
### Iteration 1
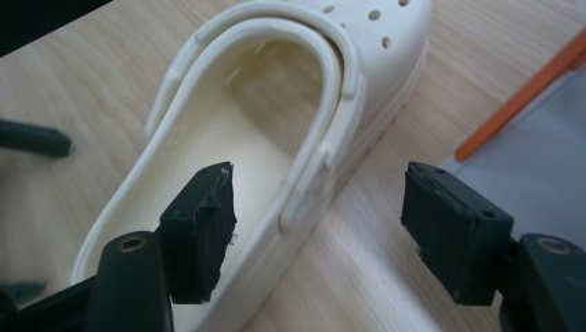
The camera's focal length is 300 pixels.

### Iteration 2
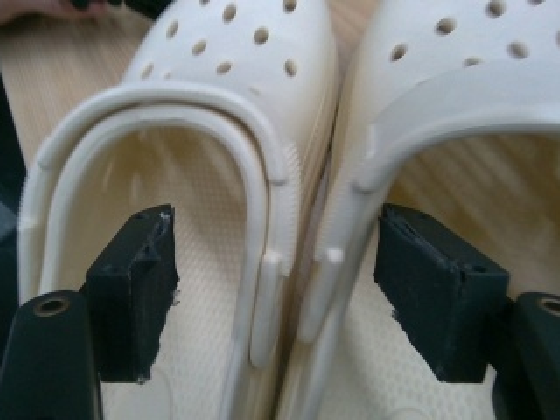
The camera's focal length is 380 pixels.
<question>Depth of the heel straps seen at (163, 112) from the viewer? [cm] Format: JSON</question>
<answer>{"value_cm": 11.3}</answer>
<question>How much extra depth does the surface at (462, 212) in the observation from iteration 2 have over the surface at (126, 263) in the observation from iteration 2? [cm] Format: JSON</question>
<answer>{"value_cm": 12.0}</answer>
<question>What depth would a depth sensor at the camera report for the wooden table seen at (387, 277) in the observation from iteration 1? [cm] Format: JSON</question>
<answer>{"value_cm": 16.3}</answer>
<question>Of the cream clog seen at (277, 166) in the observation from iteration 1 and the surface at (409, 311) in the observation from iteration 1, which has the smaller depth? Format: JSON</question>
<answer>{"value": "surface at (409, 311) in the observation from iteration 1"}</answer>
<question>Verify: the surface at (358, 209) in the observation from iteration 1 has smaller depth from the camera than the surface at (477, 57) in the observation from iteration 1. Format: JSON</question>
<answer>{"value": true}</answer>
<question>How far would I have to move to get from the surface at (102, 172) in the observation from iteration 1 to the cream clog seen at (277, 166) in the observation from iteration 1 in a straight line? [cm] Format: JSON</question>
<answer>{"value_cm": 12.5}</answer>
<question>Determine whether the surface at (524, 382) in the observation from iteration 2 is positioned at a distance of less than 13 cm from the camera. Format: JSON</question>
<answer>{"value": true}</answer>
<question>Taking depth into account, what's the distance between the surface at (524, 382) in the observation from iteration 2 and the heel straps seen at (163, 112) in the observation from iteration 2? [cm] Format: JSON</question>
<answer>{"value_cm": 10.6}</answer>
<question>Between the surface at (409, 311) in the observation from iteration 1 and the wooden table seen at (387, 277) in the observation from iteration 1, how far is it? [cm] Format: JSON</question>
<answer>{"value_cm": 1.9}</answer>
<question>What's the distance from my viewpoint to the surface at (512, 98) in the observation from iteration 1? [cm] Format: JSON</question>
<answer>{"value_cm": 14.8}</answer>
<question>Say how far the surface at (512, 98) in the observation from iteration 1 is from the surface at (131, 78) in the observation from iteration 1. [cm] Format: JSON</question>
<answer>{"value_cm": 26.3}</answer>
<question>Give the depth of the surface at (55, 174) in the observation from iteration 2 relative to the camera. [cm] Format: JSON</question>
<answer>{"value_cm": 12.0}</answer>
